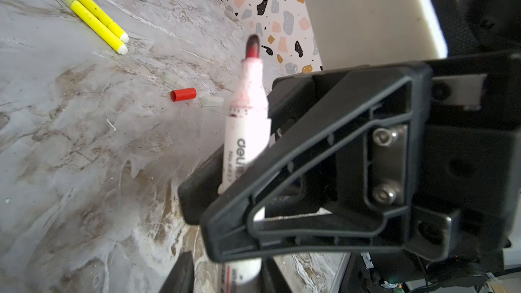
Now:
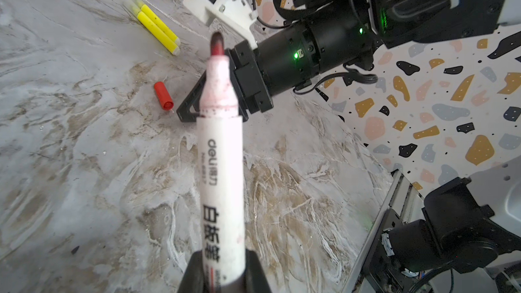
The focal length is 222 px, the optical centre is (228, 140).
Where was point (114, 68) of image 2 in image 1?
[33, 78]
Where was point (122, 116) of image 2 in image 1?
[39, 144]
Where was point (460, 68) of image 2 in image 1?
hidden
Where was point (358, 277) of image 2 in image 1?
out of view
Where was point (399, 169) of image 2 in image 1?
hidden
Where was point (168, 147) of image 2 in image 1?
[105, 178]
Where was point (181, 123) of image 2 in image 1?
[125, 143]
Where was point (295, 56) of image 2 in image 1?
moved
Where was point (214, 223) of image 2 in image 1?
moved
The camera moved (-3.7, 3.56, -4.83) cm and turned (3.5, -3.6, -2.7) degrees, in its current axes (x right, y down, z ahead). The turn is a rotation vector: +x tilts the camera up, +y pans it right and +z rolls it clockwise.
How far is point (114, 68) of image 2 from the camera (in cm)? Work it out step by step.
In image 1: (33, 78)
Lens distortion: small
With the camera's turn undone = (33, 78) rotated by (-3.5, 3.6, 2.7) degrees = (62, 87)
Disparity in x = 62 - 114 = -52 px
Pixels from centre = 62 - 228 = -166 px
Depth = (focal length * move right - pixels from centre * move ahead) / disparity = (222 * (-3.7) - (-166) * (-4.83)) / (-52) = (-821.4 - 801.78) / (-52) = -1623.18 / (-52) = 31.2 cm
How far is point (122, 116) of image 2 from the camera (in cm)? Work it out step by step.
In image 1: (39, 144)
Lens distortion: small
With the camera's turn undone = (39, 144) rotated by (-3.5, 3.6, 2.7) degrees = (61, 149)
Disparity in x = 61 - 122 = -61 px
Pixels from centre = 61 - 228 = -167 px
Depth = (focal length * move right - pixels from centre * move ahead) / disparity = (222 * (-3.7) - (-167) * (-4.83)) / (-61) = (-821.4 - 806.61) / (-61) = -1628.01 / (-61) = 26.7 cm
